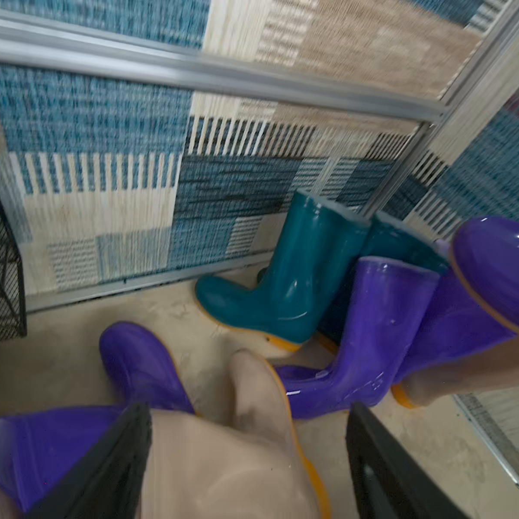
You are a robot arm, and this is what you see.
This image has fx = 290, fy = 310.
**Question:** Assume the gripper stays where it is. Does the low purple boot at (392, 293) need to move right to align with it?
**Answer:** no

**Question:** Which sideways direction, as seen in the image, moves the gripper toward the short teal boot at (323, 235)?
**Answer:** right

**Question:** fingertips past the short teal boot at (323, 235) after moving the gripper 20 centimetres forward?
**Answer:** no

